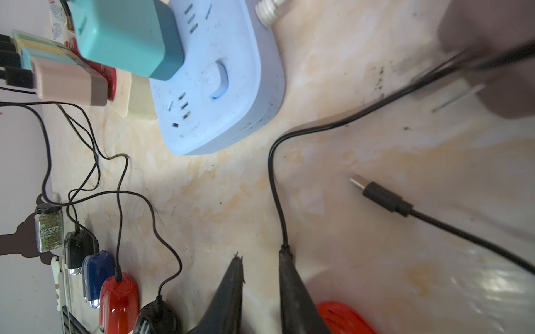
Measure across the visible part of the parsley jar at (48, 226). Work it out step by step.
True size ≈ 11.4 cm
Opposite edges: (47, 203), (50, 250)
Size in the image = sqrt((50 - 47)^2 + (250 - 203)^2) = 47 px
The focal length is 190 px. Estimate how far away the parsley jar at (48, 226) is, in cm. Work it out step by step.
Distance = focal length * true size / size in the image = 190 * 11.4 / 47 = 46.1 cm
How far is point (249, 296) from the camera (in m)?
0.14
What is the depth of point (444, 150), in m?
0.08
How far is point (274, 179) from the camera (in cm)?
12.5
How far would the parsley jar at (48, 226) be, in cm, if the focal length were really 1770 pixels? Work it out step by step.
Distance = focal length * true size / size in the image = 1770 * 11.4 / 47 = 429.3 cm
